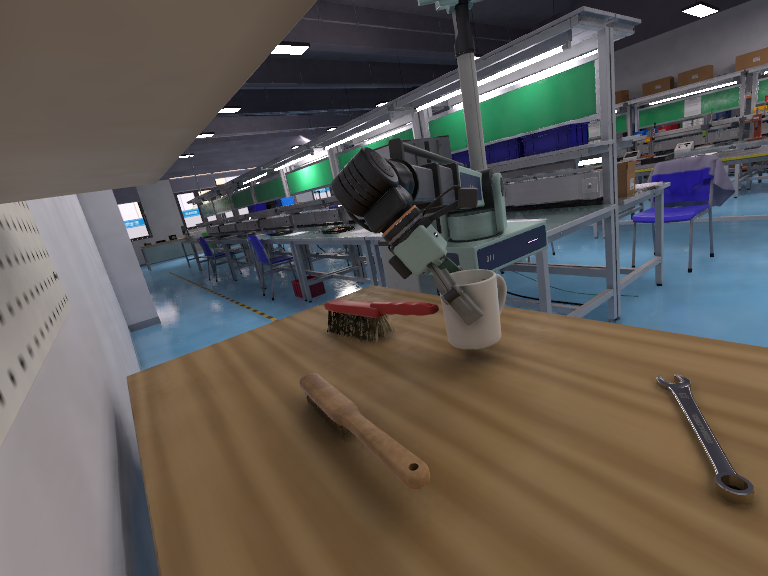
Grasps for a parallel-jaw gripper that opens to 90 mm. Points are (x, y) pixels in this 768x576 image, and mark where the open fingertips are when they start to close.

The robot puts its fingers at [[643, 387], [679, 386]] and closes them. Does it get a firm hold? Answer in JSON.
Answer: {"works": false, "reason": "finger_hits_object"}

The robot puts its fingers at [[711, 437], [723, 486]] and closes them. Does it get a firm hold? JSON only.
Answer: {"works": false, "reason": "too_narrow"}

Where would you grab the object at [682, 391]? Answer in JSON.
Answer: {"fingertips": [[659, 427], [743, 432]]}

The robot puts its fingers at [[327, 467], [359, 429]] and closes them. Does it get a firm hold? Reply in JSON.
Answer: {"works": false, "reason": "finger_hits_object"}

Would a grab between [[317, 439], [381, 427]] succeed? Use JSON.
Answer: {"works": true}

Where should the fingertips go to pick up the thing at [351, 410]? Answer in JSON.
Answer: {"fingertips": [[325, 446], [377, 423]]}

